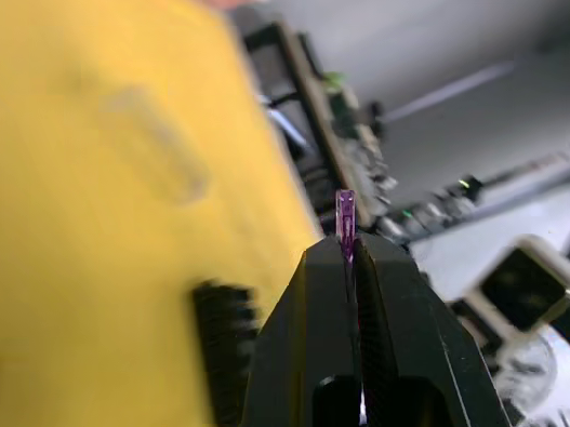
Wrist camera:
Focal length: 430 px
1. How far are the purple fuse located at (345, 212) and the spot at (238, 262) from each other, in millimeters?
290 millimeters
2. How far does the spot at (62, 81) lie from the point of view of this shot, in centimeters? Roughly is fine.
26 centimeters
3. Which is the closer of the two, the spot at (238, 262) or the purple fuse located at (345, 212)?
the purple fuse located at (345, 212)
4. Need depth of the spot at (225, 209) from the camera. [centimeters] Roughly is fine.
40 centimeters
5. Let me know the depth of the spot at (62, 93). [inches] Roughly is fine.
10 inches
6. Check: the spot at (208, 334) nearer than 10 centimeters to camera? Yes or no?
no
